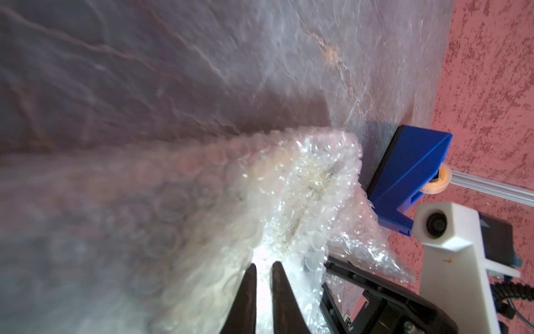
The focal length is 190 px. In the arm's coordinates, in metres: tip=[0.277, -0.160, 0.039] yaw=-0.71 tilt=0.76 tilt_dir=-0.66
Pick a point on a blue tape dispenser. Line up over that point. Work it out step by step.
Blue tape dispenser: pixel (410, 173)
Spot straight below the gripper: (233, 239)
Offset right in the picture ≈ 0.271 m
Offset up in the picture ≈ -0.040 m, ignoring height (the point only appears above the landing spot because of the viewpoint)
Picture right, in the arm's axes = (cos(yaw), sin(yaw)) = (cos(-0.71), sin(-0.71)) = (0.758, -0.652)
Picture up, in the arm's axes = (-sin(yaw), cos(yaw)) = (0.652, 0.758)
Move = offset right × picture right + offset up × picture up = 0.271 × (0.758, -0.652) + (-0.040) × (0.652, 0.758) = (0.179, -0.207) m
Goal = tip + move = (0.277, -0.160) + (0.179, -0.207) = (0.456, -0.367) m
Distance to move = √(0.179² + (-0.207)²) = 0.274 m
Lined up already (within 0.02 m)? 0.274 ≥ 0.02, so no
